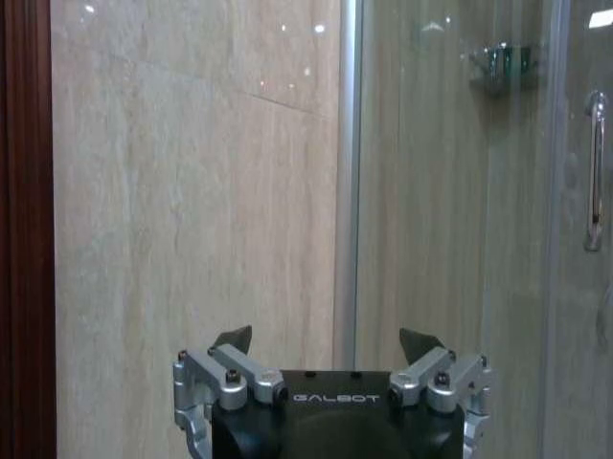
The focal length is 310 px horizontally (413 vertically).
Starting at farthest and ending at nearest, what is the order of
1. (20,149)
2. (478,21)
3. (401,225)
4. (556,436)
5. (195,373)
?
(401,225)
(478,21)
(556,436)
(20,149)
(195,373)

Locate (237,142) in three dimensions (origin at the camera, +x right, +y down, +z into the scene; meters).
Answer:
(-0.126, -0.119, 0.538)

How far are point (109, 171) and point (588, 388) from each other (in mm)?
672

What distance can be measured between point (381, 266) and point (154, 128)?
44.5 centimetres

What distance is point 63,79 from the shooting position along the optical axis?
388mm

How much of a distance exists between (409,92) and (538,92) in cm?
21.1

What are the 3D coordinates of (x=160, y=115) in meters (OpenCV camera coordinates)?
(-0.221, -0.133, 0.459)

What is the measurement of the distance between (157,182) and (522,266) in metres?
0.544

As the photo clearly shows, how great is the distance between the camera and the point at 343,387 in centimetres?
12.6

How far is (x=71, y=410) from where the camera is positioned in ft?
1.344

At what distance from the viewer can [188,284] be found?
1.631 feet

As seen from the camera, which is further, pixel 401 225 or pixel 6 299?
pixel 401 225

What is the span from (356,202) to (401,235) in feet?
0.398

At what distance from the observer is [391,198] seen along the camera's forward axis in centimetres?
61.5

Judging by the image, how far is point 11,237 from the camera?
1.162ft

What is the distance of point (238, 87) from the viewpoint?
1.755 ft

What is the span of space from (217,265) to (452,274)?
39.8 cm

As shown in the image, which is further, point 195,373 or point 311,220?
point 311,220

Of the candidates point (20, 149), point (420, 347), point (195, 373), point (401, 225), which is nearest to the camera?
point (195, 373)

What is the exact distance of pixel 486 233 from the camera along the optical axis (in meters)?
0.483

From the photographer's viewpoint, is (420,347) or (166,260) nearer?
(420,347)

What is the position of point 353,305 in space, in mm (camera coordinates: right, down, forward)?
(97, 116, 675)

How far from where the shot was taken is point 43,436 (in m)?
0.379
